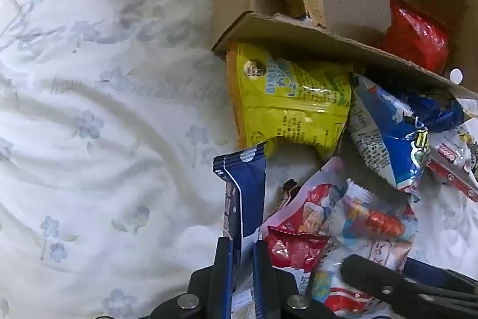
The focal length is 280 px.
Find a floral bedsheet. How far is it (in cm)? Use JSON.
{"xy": [82, 113], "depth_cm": 17.2}
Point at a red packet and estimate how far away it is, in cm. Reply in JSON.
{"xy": [417, 34], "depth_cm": 20.2}
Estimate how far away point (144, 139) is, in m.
0.182
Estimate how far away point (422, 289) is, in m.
0.112
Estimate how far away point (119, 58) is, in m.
0.185
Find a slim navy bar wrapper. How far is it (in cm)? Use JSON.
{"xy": [241, 194], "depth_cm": 11.4}
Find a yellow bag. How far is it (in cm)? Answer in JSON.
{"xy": [290, 100], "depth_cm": 16.4}
